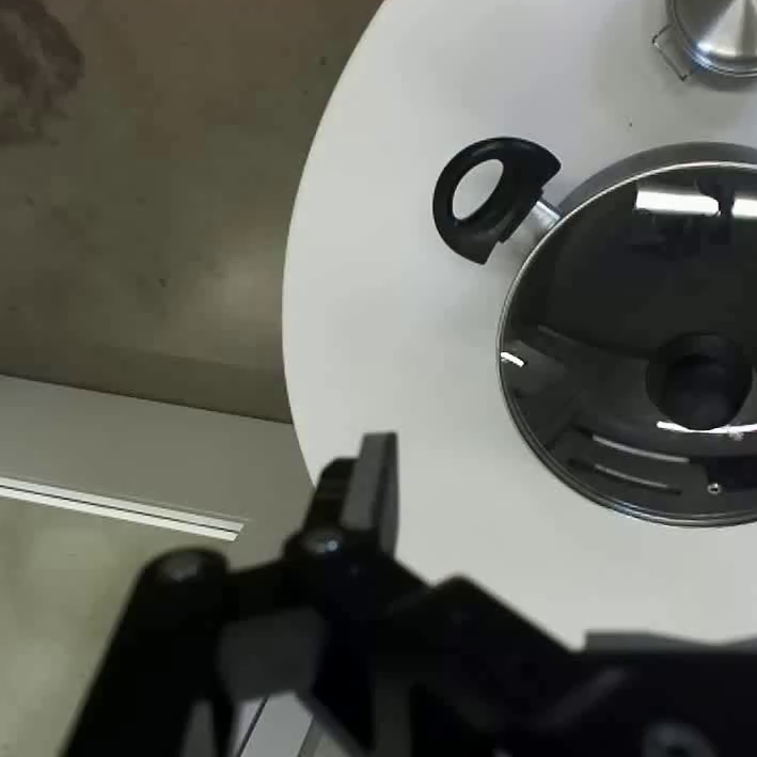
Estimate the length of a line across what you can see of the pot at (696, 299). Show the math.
Real span ~ 26.0 cm
Opposite edges: (670, 523), (680, 144)
Apparent span = sqrt((680 - 670)**2 + (523 - 144)**2) = 379 px
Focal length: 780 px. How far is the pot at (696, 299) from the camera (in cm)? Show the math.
Distance from the camera = focal length * real span / apparent span = 780 * 26.0 / 379 = 53.5 cm
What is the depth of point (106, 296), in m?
1.739
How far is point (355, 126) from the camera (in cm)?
58.9
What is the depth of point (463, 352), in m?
0.655
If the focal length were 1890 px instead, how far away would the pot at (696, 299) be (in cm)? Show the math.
Distance from the camera = focal length * real span / apparent span = 1890 * 26.0 / 379 = 129.7 cm
